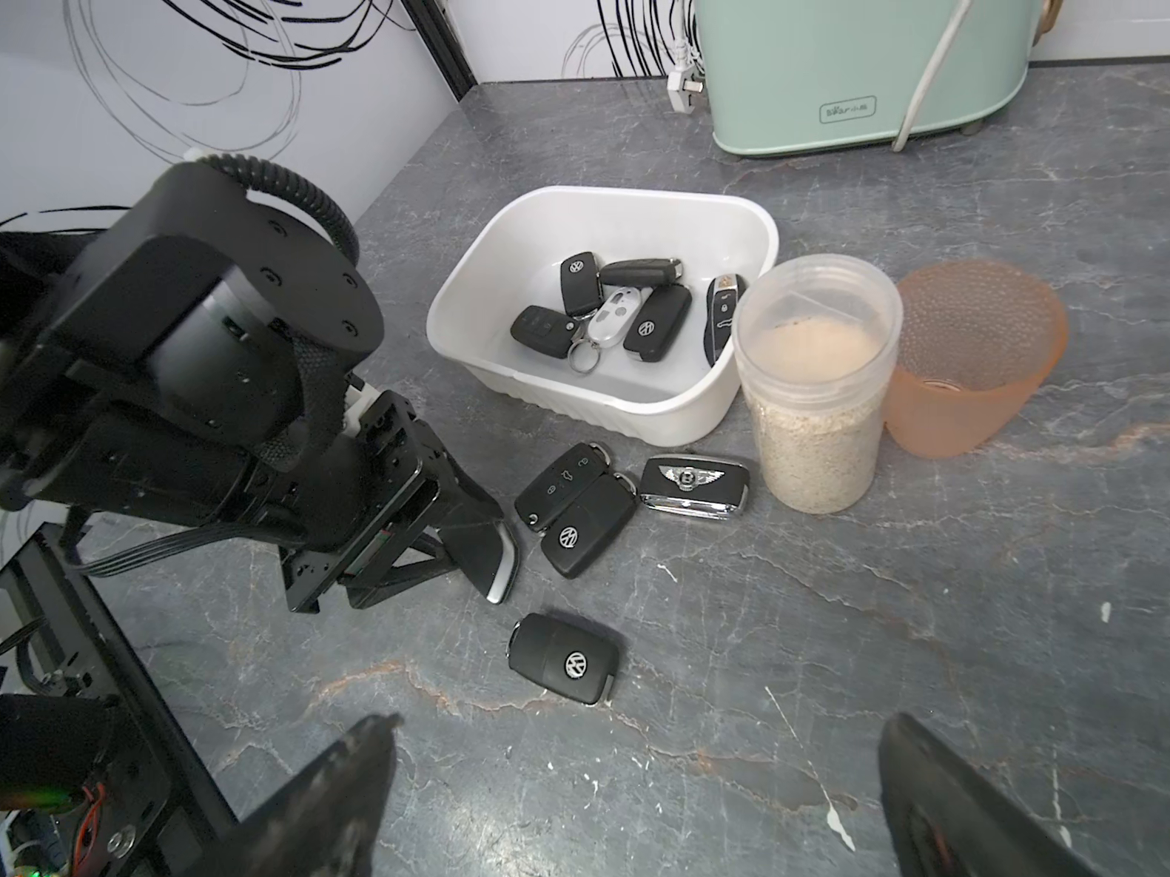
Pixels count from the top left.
- Report the depth value at the translucent cup at (817, 325). Measure in centimetres.
- 20.0 centimeters
- I'm curious how wide the translucent cup at (817, 325) is. Measure in centimetres.
- 5.7 centimeters
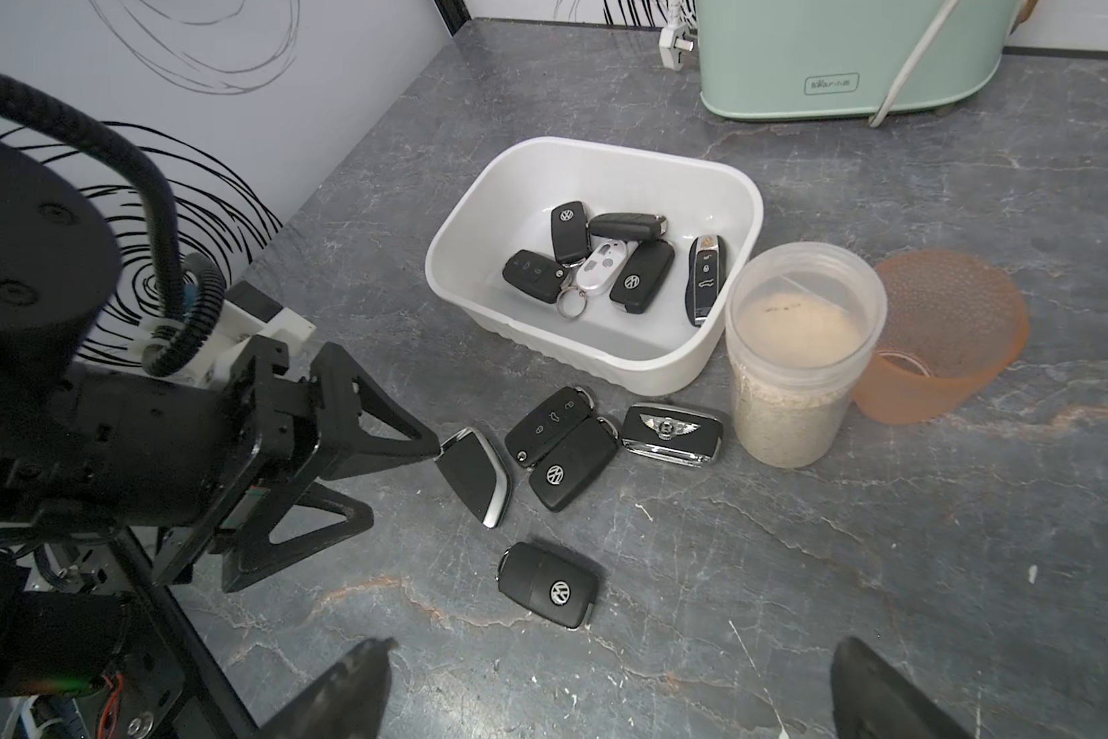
- Report the depth value at the black car key at (550, 584). Measure in centimetres.
- 27.9 centimeters
